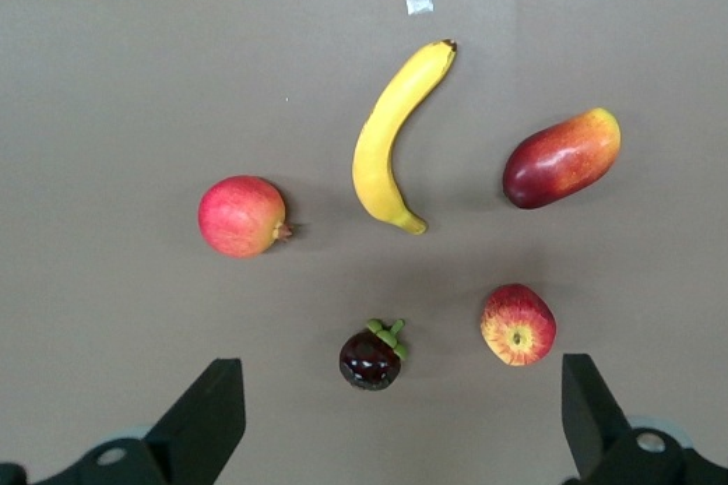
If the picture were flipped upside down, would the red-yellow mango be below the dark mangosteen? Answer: yes
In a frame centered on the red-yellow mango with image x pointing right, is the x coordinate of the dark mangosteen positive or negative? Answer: negative
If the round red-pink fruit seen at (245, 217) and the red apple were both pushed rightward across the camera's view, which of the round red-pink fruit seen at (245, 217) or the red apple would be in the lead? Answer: the red apple
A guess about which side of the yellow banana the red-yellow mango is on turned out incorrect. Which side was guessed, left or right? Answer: left
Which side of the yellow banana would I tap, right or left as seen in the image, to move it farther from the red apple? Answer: right
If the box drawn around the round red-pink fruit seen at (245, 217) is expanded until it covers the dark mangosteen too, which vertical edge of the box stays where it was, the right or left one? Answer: left
